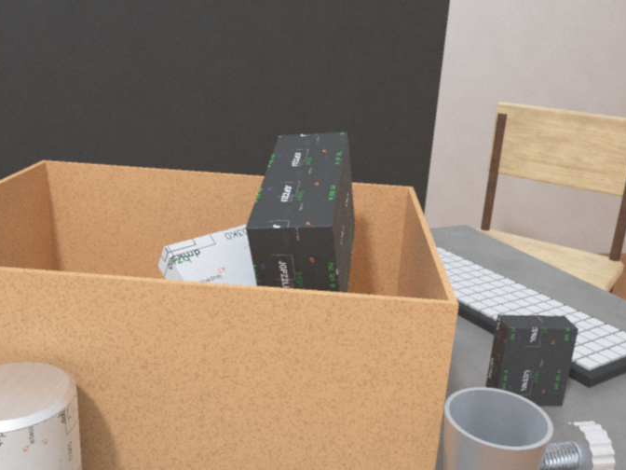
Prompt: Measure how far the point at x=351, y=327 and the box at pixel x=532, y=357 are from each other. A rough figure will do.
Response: 26 cm.

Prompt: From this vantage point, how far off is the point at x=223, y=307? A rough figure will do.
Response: 41 cm.

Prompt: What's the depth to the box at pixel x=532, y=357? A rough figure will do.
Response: 59 cm.

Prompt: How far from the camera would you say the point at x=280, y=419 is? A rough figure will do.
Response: 44 cm.

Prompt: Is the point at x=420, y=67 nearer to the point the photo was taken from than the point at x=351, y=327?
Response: Nope.

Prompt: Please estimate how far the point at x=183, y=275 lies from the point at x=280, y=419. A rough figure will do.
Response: 15 cm.

